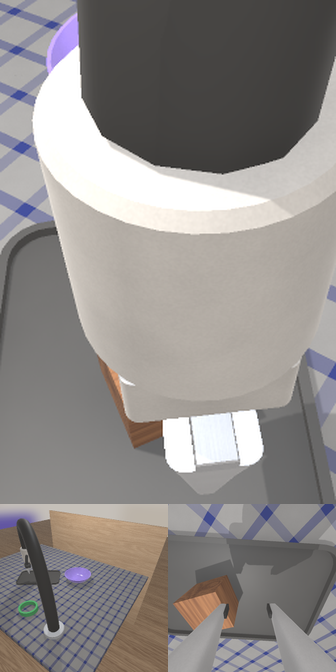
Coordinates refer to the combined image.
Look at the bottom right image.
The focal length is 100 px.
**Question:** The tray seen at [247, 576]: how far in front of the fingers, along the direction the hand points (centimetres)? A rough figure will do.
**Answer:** The tray seen at [247, 576]: 5 cm.

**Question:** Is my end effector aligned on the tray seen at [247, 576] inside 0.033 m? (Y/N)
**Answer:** Y

